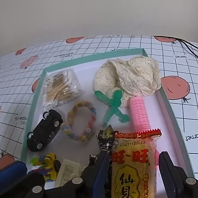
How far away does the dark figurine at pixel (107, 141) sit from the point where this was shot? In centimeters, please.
Estimated at 16.0 cm.

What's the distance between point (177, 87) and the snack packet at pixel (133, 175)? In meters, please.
Somewhere around 0.194 m.

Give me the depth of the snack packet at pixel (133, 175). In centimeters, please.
11.1 cm from the camera.

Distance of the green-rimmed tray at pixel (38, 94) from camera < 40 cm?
Yes

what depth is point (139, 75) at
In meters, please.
Around 0.196 m.

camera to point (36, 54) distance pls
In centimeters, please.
I'd say 46.0 cm.

